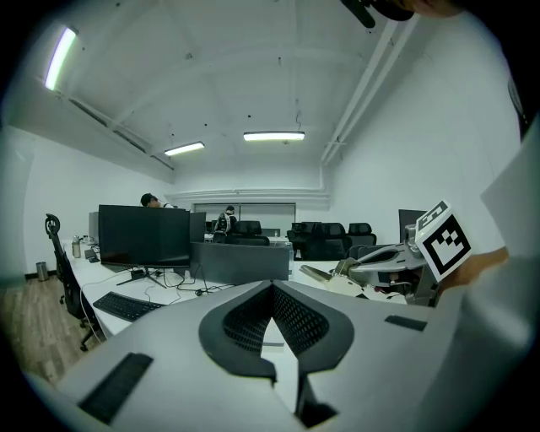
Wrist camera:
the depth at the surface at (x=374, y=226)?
1.67 meters.
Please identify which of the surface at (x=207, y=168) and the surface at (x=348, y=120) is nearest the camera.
The surface at (x=348, y=120).
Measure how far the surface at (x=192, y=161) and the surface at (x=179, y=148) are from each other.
1.57 meters.
